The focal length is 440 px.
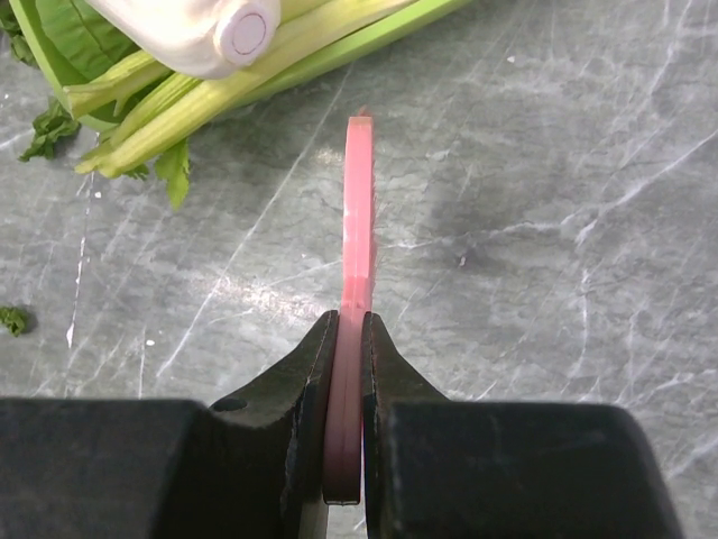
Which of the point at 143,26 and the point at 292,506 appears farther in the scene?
the point at 143,26

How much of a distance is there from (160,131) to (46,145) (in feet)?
0.680

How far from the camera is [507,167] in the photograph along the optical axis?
332 millimetres

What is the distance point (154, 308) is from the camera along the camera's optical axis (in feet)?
1.319

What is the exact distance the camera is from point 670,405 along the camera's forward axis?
13.01 inches

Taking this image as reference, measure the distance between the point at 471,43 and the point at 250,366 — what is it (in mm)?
319

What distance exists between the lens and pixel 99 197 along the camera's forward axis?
399 mm

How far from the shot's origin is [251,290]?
1.252 feet

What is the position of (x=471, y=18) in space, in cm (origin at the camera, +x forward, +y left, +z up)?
(32.4, -7.7, 18.4)

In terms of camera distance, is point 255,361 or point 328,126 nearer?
point 328,126

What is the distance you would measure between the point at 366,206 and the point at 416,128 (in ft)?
0.679

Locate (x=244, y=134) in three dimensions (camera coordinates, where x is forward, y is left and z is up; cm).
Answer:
(36.6, 10.3, 11.0)

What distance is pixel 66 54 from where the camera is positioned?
0.298 metres

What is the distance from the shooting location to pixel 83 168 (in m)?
0.261

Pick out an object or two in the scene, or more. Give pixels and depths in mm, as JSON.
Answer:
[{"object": "brush", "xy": [357, 225], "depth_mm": 155}]

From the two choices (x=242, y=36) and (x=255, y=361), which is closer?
(x=242, y=36)

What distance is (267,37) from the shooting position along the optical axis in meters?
0.219

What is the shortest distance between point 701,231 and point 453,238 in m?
0.175
